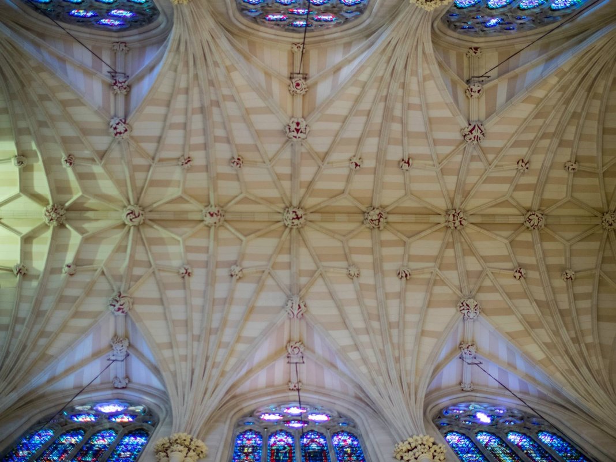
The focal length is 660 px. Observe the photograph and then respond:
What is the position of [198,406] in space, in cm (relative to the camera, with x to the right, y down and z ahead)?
(-318, 511, 1920)

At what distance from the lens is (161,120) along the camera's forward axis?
834 inches

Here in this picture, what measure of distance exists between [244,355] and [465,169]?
9637 millimetres

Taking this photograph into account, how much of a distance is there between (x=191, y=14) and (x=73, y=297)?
9908mm

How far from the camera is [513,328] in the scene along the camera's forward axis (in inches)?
862

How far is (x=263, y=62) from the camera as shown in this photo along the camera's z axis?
20.8m

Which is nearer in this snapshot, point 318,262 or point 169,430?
point 169,430

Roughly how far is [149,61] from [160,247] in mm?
6238

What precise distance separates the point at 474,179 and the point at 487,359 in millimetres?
6126

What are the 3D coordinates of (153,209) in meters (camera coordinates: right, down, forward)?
(-5.30, -0.73, 22.61)

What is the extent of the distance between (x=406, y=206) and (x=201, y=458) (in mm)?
11024

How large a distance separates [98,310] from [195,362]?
12.3 feet

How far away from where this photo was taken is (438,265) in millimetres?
22844

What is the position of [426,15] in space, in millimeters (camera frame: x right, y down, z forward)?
(3348, -6077, 18672)

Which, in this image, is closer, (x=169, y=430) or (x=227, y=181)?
(x=169, y=430)

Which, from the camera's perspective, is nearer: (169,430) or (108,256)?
(169,430)

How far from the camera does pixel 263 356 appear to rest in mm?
21719

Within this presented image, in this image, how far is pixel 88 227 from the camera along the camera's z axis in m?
22.4

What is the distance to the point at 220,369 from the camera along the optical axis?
20609 millimetres

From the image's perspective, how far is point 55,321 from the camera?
21266 mm

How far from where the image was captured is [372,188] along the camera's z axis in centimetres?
2295
